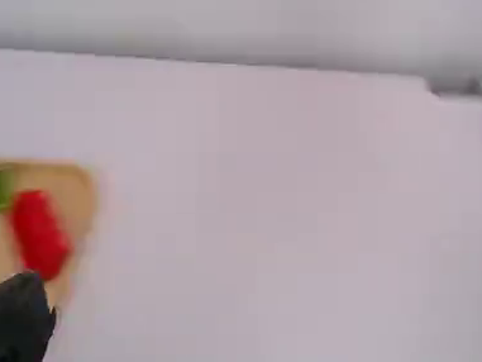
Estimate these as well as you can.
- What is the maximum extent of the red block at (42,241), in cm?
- 6.8 centimetres
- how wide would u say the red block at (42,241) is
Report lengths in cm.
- 3.1 centimetres
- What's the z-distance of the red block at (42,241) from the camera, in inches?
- 13.9 inches
